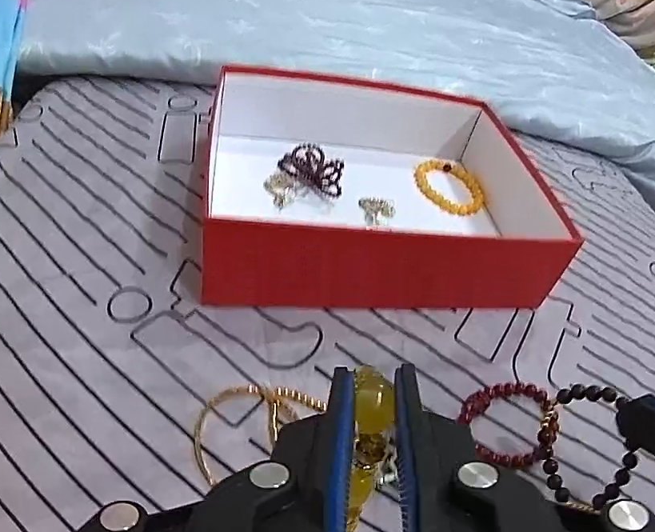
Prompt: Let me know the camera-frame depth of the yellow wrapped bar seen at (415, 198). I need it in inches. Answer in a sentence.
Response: The camera can't see the yellow wrapped bar from here.

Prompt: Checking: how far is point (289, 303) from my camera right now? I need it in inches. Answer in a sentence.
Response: Measured from the camera, point (289, 303) is 11.1 inches away.

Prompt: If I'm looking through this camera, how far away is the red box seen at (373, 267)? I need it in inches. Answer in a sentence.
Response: From the viewpoint of this photo, the red box seen at (373, 267) is 10.5 inches away.

